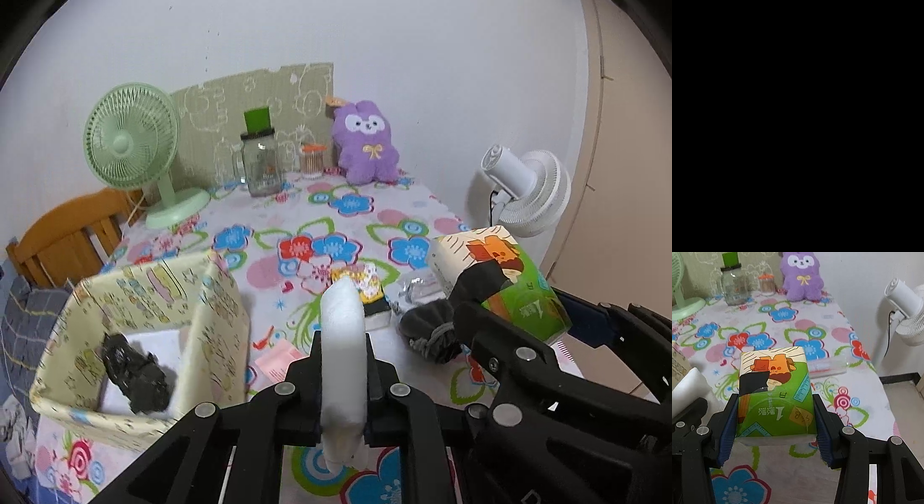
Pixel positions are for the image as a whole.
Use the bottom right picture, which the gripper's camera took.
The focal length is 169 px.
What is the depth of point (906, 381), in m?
1.065
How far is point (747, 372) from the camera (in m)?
0.122
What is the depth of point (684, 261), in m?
0.562
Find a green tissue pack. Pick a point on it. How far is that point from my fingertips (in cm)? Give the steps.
Where the fingertips would meet: pixel (776, 402), depth: about 12.9 cm
Green tissue pack: pixel (773, 394), depth: about 10.6 cm
Forward = object depth - fingertip depth = 10.6 - 12.9 = -2.3 cm
Right of the fingertips: about -0.2 cm
Down from the fingertips: about -1.1 cm
Straight-line distance = sqrt(forward^2 + right^2 + down^2) = sqrt((-2.3)^2 + (-0.2)^2 + (-1.1)^2) = 2.6 cm
